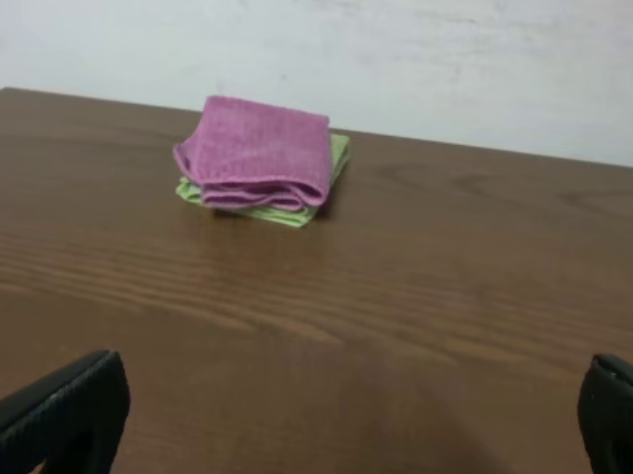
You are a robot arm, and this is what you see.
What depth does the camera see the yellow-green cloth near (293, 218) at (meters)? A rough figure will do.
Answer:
Roughly 0.44 meters.
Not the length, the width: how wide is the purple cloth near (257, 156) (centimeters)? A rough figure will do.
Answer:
That'd be about 15 centimeters.
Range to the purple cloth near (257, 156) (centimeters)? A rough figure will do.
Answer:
It's 42 centimeters away.
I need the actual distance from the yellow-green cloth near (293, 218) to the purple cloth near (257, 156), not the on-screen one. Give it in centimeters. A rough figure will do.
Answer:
It comes to 6 centimeters.
